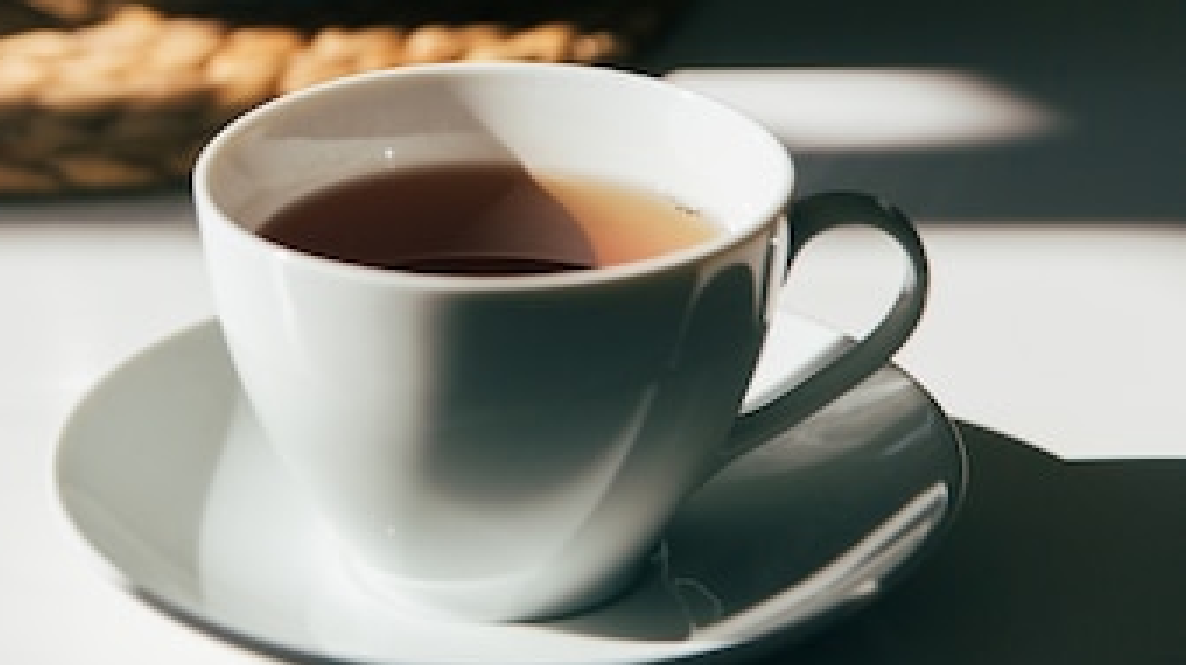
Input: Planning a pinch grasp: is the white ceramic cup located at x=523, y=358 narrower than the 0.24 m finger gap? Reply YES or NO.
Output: YES.
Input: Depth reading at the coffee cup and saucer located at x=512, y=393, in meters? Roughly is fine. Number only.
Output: 0.83
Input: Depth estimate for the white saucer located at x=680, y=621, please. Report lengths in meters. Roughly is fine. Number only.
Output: 0.85
